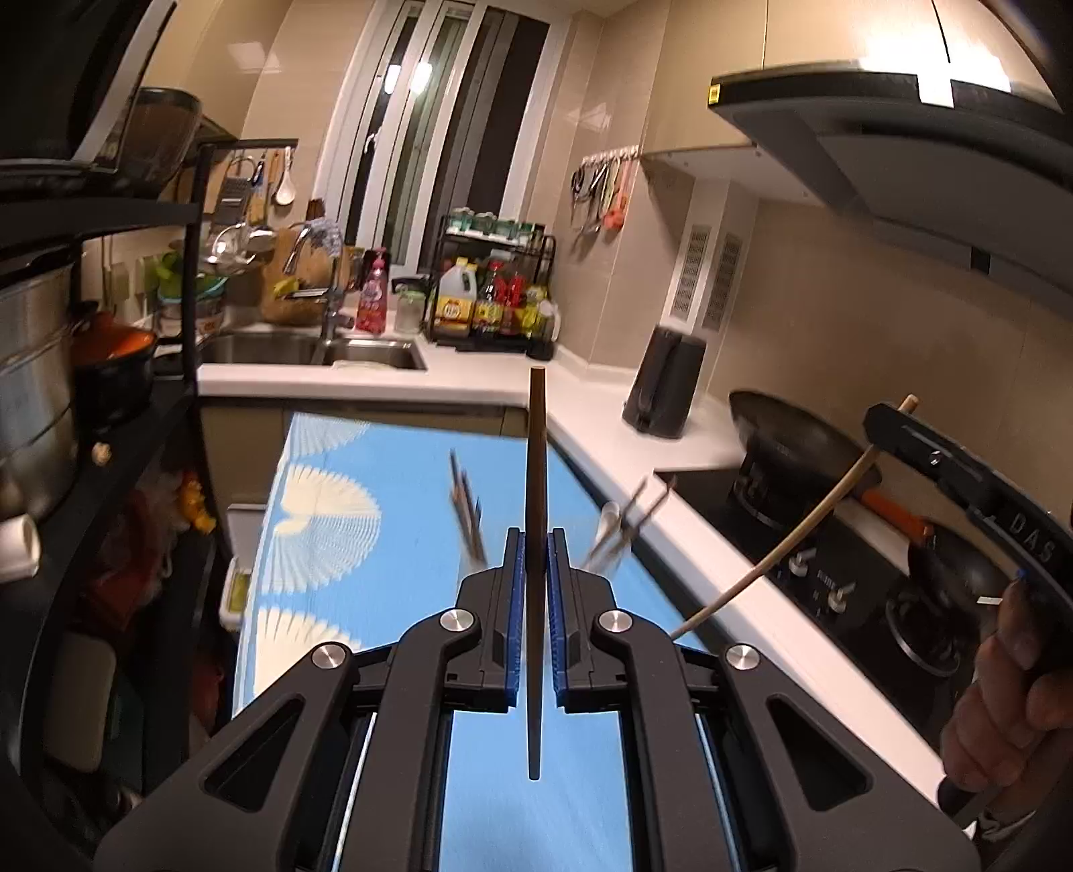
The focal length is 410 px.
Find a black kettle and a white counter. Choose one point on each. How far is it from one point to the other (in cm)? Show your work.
Black kettle: pixel (664, 383), depth: about 86.8 cm
White counter: pixel (604, 410), depth: about 102.3 cm
Offset across the image: about 12.1 cm
Depth offset = 102.3 - 86.8 = 15.5 cm
Straight-line distance = sqrt(offset across the image^2 + depth offset^2) = sqrt(12.1^2 + 15.5^2) = 19.7 cm
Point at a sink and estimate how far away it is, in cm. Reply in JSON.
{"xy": [308, 347], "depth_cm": 110.5}
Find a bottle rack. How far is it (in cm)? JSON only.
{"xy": [497, 296], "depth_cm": 129.4}
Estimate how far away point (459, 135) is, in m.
1.191
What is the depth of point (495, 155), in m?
1.271
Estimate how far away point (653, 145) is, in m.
0.862
